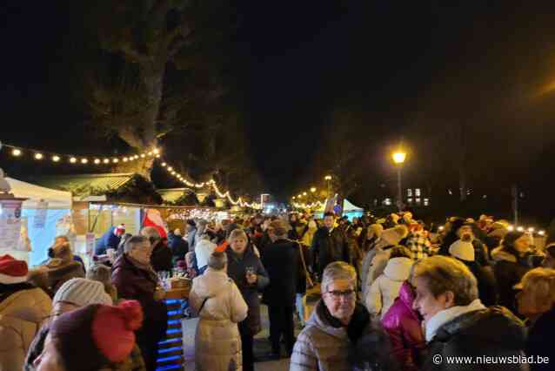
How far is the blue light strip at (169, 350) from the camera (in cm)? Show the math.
Edge pixels: (158, 351), (182, 350)
Physical span ≈ 28.9 cm
Span in pixels = √((182 − 158)² + (351 − 350)²) = 24 px
Focal length ≈ 440 px
Distance = focal length × physical span ÷ span in pixels = 440 × 28.9 ÷ 24 = 529.8 cm
